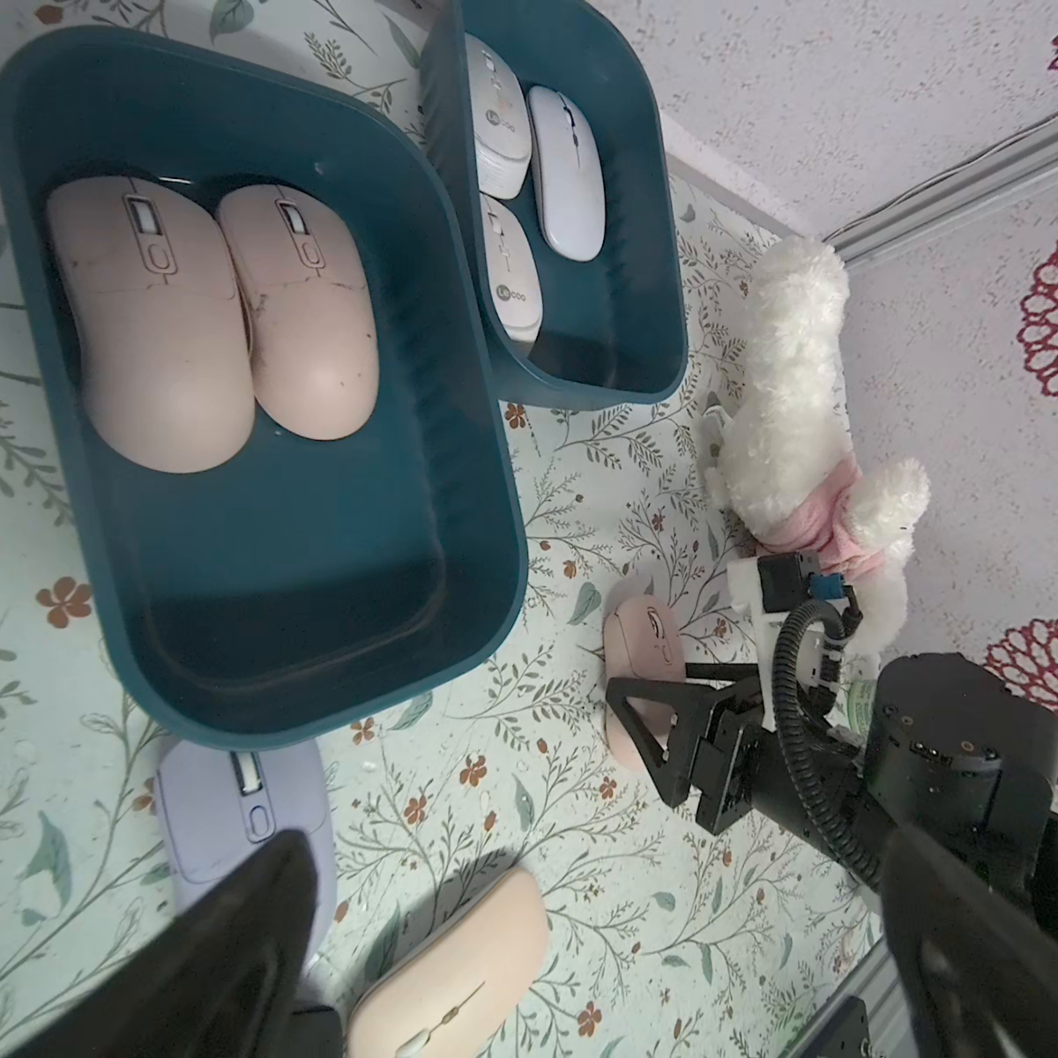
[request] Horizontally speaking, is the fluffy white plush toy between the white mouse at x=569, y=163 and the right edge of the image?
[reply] yes
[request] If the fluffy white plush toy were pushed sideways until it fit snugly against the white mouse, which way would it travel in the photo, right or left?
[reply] left
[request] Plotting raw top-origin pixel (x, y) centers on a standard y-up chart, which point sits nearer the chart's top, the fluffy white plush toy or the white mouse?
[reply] the fluffy white plush toy
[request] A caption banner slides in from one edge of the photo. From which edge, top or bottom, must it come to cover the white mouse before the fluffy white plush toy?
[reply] top
